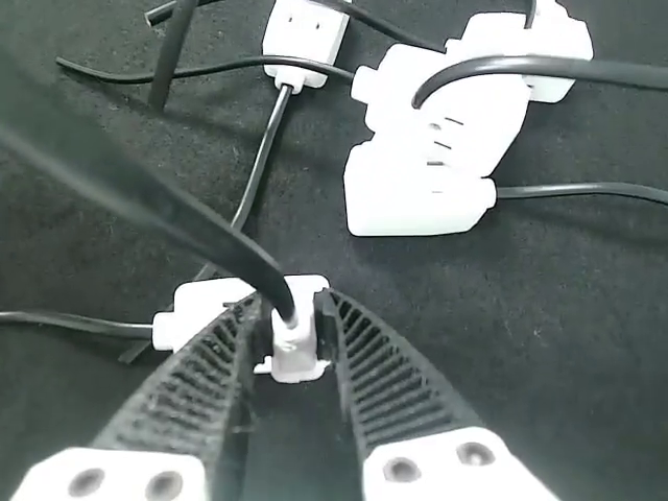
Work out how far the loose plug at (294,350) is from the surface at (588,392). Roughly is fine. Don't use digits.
one hundred eight millimetres
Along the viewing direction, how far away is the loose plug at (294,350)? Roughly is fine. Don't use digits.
one hundred twenty-five millimetres
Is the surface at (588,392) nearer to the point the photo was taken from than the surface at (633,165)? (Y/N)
Y
